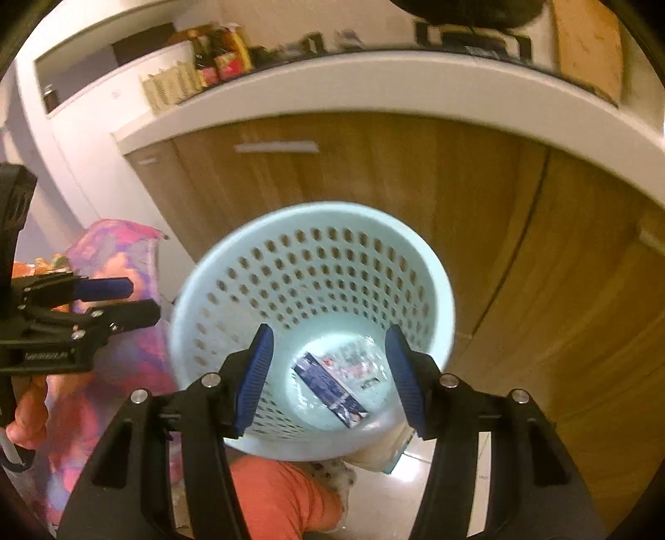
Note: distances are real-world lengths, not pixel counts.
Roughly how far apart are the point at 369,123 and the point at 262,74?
137 millimetres

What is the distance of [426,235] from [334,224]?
11.1 cm

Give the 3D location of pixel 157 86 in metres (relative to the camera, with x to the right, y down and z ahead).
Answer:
(-0.541, -0.573, 0.500)

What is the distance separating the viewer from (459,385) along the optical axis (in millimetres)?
72

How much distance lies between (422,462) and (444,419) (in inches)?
27.76

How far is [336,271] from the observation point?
360mm

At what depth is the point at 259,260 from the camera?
1.060ft

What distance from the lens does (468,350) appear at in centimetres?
40.3

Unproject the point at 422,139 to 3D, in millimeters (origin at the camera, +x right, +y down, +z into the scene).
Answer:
(83, -119, 200)

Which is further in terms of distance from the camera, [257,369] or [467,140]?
[467,140]

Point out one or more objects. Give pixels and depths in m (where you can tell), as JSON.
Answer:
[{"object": "pale floor", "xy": [387, 502]}, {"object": "wood-fronted cabinet doors", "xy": [373, 187], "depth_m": 0.274}, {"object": "dark blue carton", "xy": [330, 388]}]

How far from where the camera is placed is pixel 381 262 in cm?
29.8

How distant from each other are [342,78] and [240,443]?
0.295m

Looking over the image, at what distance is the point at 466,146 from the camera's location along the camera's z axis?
18.2 centimetres

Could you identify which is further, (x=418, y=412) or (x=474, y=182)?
(x=474, y=182)

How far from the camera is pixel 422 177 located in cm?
23.2

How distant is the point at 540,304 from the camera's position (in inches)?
9.70

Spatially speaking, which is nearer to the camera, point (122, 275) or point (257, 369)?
point (257, 369)
